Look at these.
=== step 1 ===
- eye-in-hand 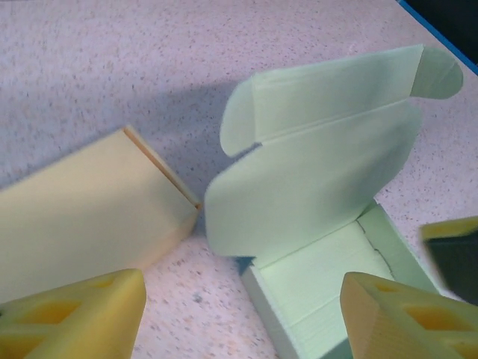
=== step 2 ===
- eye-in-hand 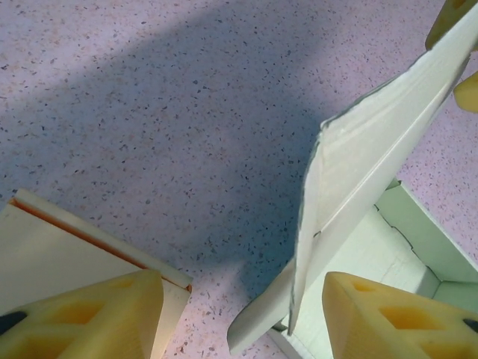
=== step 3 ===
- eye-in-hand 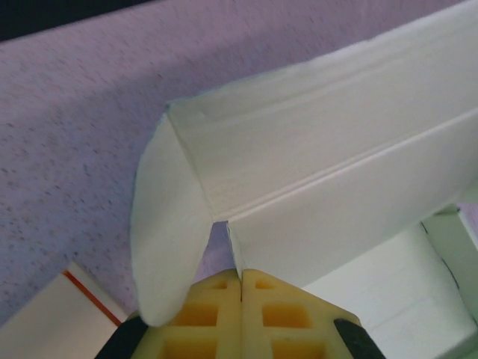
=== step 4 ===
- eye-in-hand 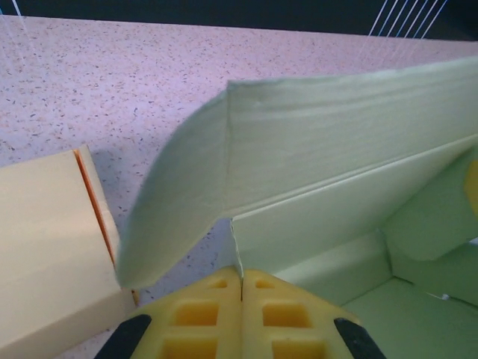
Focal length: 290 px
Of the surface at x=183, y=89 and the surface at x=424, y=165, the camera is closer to the surface at x=424, y=165.
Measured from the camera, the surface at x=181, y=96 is 30.3cm away.
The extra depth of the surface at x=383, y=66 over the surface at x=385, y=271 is 20.0cm.
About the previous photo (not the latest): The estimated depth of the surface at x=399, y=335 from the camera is 20.7cm.
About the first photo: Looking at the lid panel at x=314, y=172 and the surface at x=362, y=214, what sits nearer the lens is the lid panel at x=314, y=172.
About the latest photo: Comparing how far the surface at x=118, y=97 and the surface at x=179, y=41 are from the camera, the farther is the surface at x=179, y=41.
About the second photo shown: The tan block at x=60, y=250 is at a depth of 14.0cm.
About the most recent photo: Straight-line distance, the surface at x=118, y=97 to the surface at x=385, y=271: 28.3cm.
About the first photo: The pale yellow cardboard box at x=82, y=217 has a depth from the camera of 20.9cm.
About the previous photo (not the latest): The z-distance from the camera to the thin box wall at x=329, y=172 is 10.8cm.
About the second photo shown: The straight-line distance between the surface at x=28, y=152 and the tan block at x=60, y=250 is 8.7cm.
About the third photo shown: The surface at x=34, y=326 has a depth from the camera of 16.0cm.
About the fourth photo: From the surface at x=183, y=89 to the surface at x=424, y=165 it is 24.1cm.
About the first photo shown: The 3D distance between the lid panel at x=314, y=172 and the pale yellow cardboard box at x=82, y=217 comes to 17.0cm.
